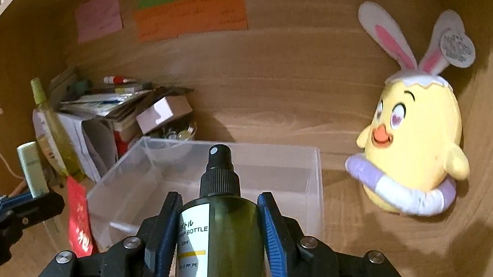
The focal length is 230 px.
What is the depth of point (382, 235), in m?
0.213
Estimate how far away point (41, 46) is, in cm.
39.9
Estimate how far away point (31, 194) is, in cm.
13.7
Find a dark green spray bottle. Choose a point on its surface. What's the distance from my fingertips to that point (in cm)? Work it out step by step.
Where the fingertips would meet: pixel (219, 205), depth ~ 12.9 cm
Dark green spray bottle: pixel (222, 249), depth ~ 8.1 cm
Ahead = object depth - fingertip depth = 8.1 - 12.9 = -4.8 cm
Right of the fingertips ~ 0.1 cm
Down from the fingertips ~ 0.4 cm
Total distance = sqrt(ahead**2 + right**2 + down**2) = sqrt((-4.8)**2 + 0.1**2 + 0.4**2) = 4.8 cm
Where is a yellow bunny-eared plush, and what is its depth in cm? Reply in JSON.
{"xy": [412, 156], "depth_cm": 17.5}
